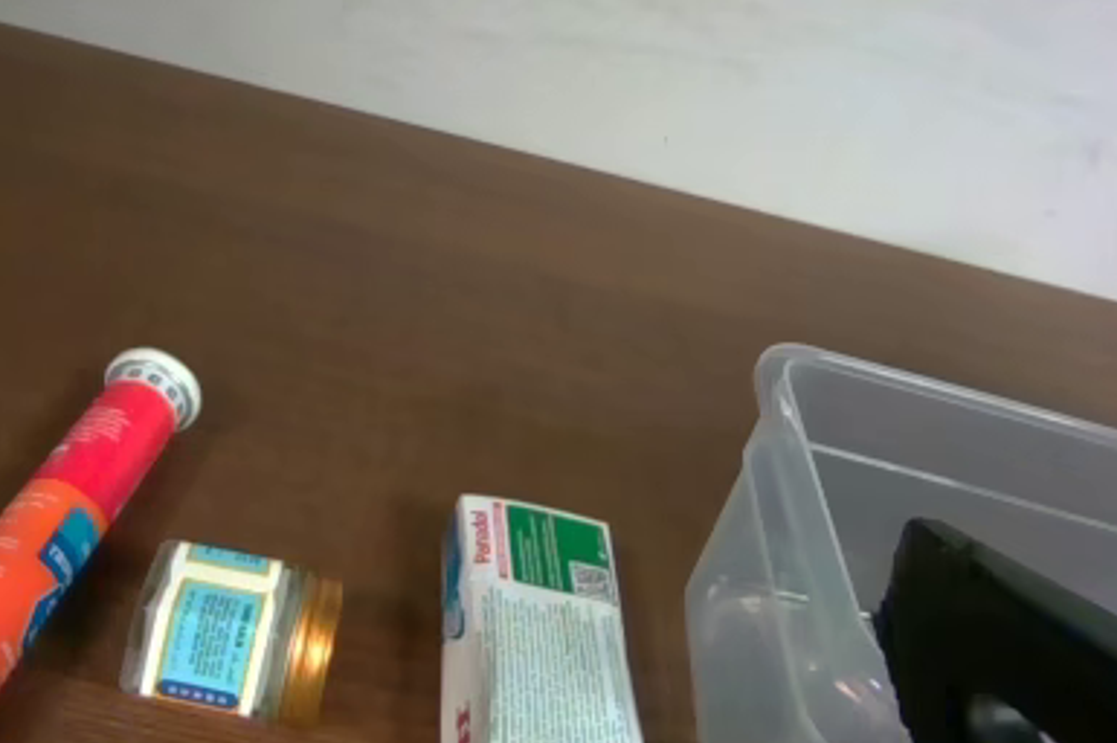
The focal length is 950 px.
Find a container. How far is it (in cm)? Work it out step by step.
Position in the image: (239, 613)
Edges: (137, 612), (330, 653)
Size in the image = √((330 − 137)² + (653 − 612)²) = 197 px
Actual size ≈ 5.0 cm
Depth = focal length × actual size ÷ size in the image = 950 × 5.0 ÷ 197 = 24.1 cm
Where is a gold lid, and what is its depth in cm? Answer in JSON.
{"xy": [323, 602], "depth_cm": 25.1}
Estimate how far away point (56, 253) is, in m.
0.412
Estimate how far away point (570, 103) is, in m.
0.611
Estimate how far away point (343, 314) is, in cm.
42.5
